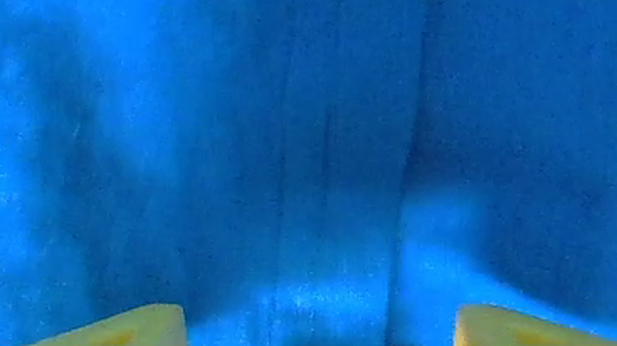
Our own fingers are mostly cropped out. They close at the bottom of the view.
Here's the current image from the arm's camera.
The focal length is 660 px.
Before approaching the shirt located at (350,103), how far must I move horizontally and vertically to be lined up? Right: 0.4 cm, up: 3.0 cm.
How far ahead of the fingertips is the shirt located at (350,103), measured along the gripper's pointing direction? 1.5 cm.
